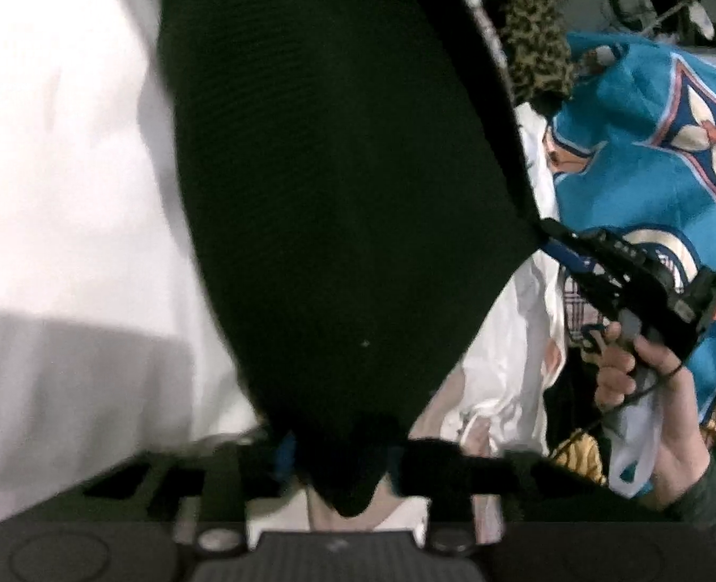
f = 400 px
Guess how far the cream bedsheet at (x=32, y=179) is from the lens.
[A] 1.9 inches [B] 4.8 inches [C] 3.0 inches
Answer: C
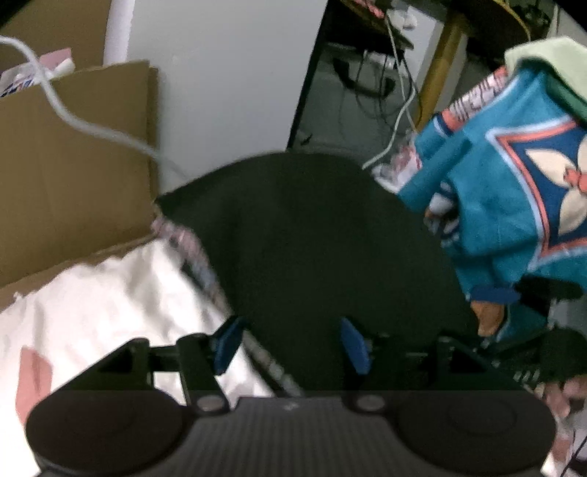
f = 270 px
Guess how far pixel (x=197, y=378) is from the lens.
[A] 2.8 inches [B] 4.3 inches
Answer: A
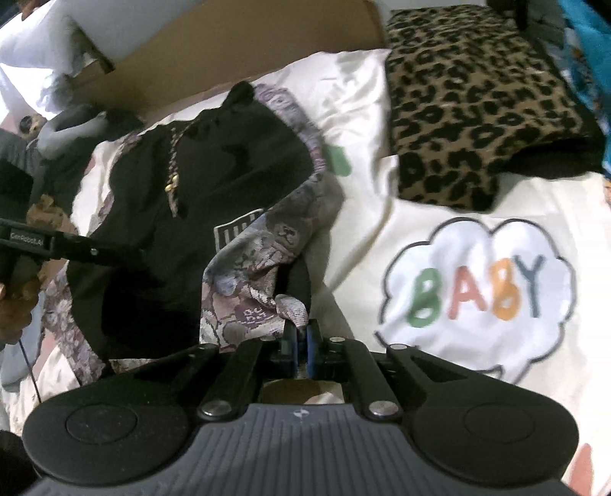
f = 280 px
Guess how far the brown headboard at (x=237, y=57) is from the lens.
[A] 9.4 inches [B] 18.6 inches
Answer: B
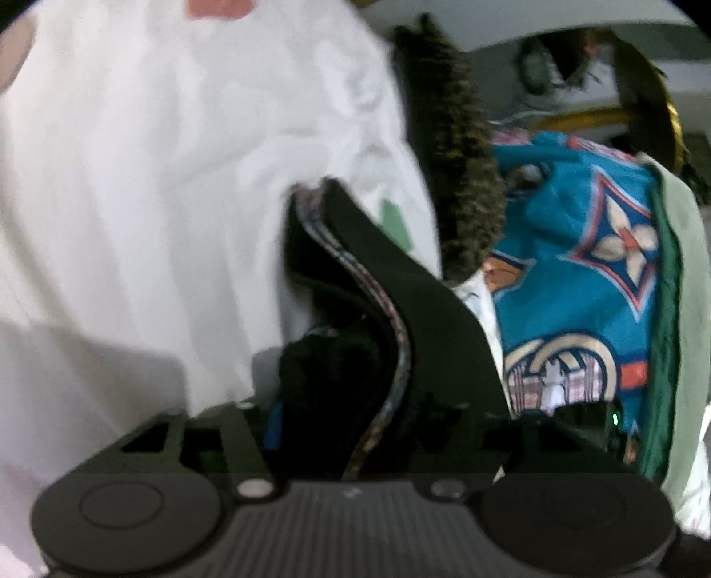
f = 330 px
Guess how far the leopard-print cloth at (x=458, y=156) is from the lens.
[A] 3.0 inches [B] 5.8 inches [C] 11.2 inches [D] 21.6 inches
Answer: C
